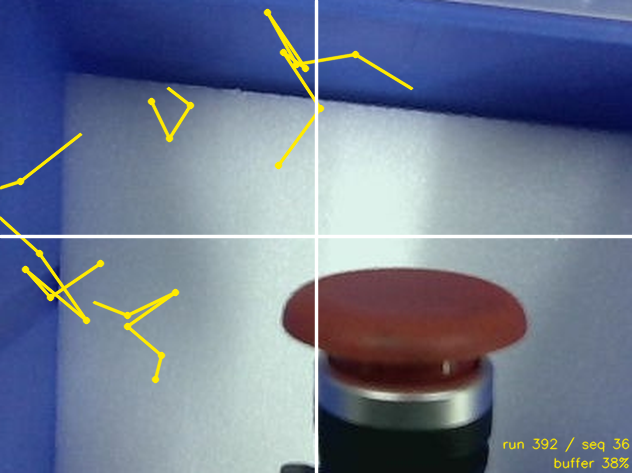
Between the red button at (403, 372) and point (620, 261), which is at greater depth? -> Between the red button at (403, 372) and point (620, 261), the one lying at greater depth is point (620, 261).
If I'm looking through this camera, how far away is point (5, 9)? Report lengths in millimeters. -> Looking through the camera, point (5, 9) is about 169 millimetres away.
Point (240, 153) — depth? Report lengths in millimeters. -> The camera sees point (240, 153) at a depth of 218 millimetres.
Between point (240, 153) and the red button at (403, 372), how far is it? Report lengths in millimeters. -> From the red button at (403, 372) to point (240, 153) it is 105 millimetres.
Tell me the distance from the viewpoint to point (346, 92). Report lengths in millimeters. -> From the lens, point (346, 92) is about 212 millimetres away.
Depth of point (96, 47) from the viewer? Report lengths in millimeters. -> Point (96, 47) appears at a camera distance of 199 millimetres.
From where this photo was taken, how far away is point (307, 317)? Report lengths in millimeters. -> From the viewpoint of this photo, point (307, 317) is 135 millimetres away.
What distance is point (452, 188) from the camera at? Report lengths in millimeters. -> The estimated depth of point (452, 188) from the camera is 219 millimetres.
